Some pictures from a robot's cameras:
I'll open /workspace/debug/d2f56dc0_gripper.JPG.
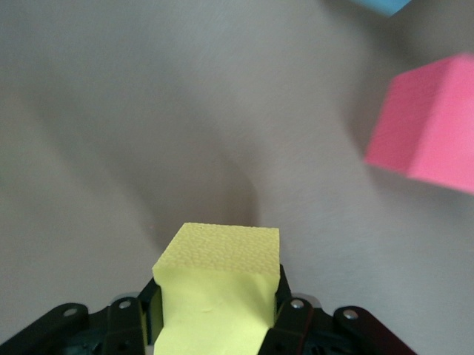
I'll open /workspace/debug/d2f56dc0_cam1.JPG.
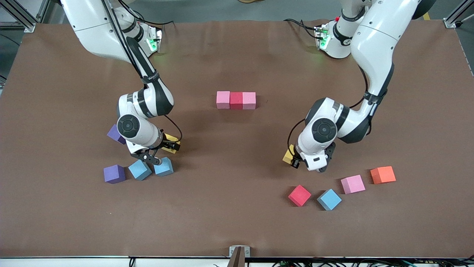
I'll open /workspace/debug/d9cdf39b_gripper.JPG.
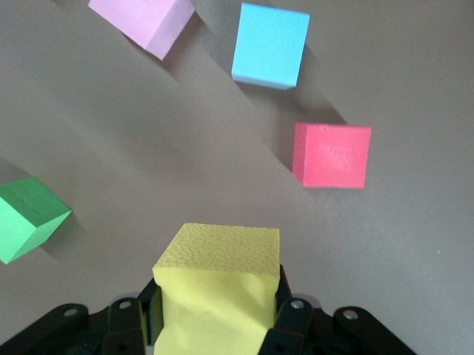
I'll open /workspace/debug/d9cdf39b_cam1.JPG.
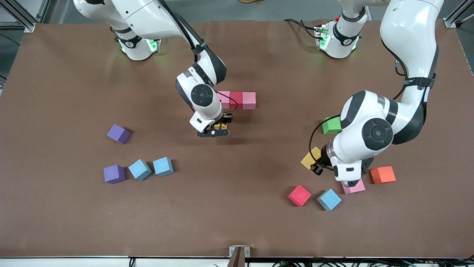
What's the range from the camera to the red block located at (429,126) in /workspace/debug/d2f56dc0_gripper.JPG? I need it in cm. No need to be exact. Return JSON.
{"value_cm": 14}
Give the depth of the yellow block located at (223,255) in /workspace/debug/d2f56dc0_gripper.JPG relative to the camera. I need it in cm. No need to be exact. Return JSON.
{"value_cm": 14}
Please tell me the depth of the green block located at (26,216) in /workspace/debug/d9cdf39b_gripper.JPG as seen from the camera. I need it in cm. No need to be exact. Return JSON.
{"value_cm": 30}
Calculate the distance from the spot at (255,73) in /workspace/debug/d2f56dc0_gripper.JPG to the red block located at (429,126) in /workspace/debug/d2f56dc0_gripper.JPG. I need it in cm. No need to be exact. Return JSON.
{"value_cm": 11}
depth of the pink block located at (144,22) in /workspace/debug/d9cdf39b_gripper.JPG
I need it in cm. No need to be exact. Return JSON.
{"value_cm": 25}
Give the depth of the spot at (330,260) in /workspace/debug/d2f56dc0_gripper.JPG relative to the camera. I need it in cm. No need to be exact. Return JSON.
{"value_cm": 22}
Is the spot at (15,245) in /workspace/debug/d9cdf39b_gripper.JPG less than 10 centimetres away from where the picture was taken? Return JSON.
{"value": false}
